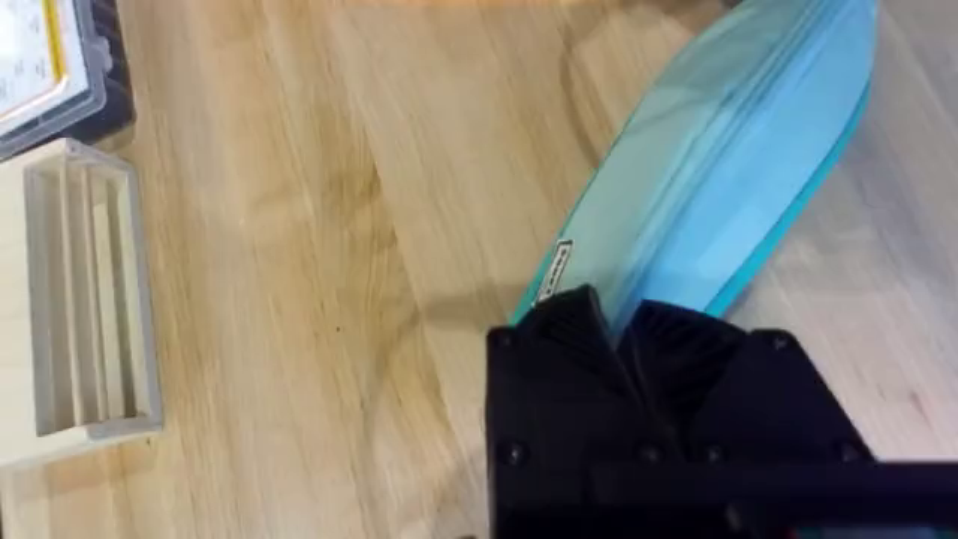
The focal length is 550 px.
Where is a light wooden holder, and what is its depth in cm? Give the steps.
Pixel: (78, 358)
Edges: (80, 144), (80, 451)
Size in pixels = 451 − 144 = 307 px
True size ≈ 18.8 cm
Depth = focal length × true size / size in pixels = 550 × 18.8 / 307 = 33.7 cm
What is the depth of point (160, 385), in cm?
34.4
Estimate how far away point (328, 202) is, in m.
0.34
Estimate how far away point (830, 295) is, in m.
0.26
